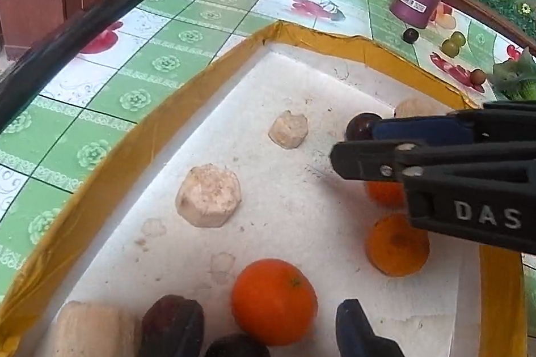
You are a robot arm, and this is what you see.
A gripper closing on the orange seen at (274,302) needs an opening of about three centimetres.
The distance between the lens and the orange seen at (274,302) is twelve centimetres.
